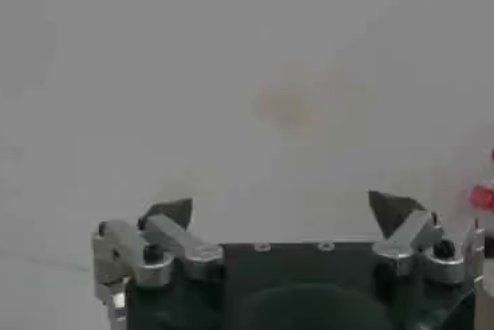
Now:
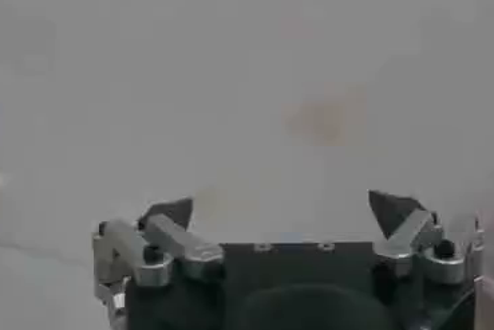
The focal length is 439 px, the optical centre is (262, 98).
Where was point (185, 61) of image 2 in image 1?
[146, 54]
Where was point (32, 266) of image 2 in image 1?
[3, 269]
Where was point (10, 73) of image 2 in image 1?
out of view
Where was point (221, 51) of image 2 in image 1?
[183, 42]
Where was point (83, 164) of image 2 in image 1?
[49, 164]
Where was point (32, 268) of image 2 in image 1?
[3, 272]
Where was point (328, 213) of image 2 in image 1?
[299, 198]
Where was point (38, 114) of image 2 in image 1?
out of view
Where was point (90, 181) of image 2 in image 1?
[57, 181]
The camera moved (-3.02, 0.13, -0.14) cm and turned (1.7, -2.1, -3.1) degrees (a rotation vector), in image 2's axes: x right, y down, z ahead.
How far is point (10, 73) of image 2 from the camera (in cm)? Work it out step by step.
In image 1: out of view, so can't triangulate
Depth ≈ 70.5 cm
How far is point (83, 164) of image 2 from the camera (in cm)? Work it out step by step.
In image 1: (49, 164)
Lens distortion: small
With the camera's turn undone = (49, 164) rotated by (-1.7, 2.1, 3.1) degrees = (64, 165)
Disparity in x = 64 - 83 = -19 px
Pixels from centre = 64 - 262 = -198 px
Depth = (focal length · move right - pixels from centre · move ahead) / disparity = (439 · (-3.02) - (-198) · (-0.14)) / (-19) = (-1325.78 - 27.72) / (-19) = -1353.5 / (-19) = 71.2 cm
